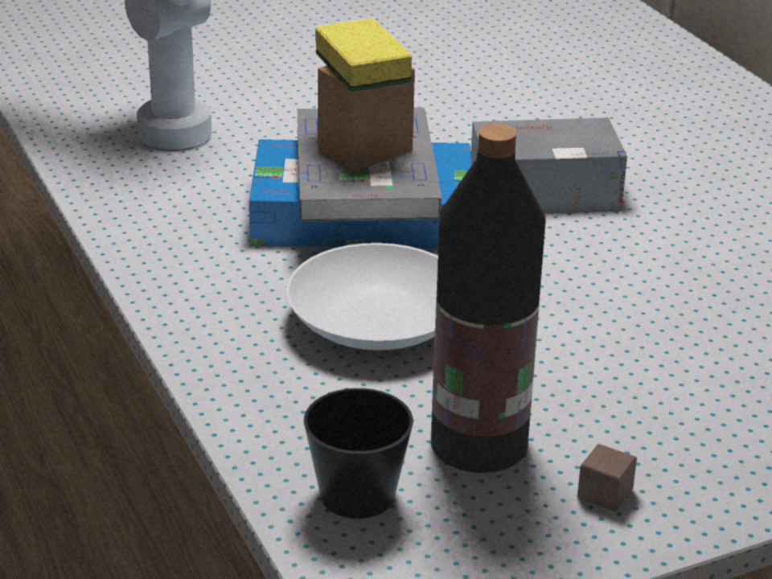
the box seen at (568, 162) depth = 1.80m
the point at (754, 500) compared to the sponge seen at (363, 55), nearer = The point at (754, 500)
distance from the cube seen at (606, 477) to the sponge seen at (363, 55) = 0.54m
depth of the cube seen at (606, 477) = 1.38m
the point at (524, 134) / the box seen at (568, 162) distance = 0.07m
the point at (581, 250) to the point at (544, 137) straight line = 0.15m
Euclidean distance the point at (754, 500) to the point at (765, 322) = 0.29m
